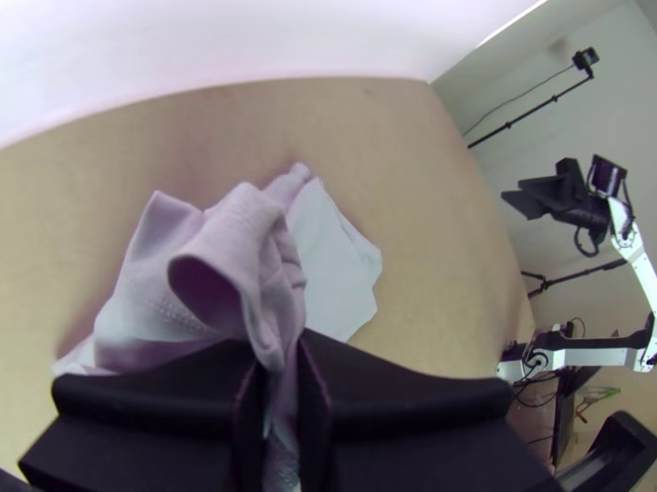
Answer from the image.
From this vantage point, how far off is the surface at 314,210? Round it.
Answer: 37 centimetres.
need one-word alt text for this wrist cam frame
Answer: Robotics
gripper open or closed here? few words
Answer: Closed on the fabric
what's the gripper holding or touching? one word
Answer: Cloth
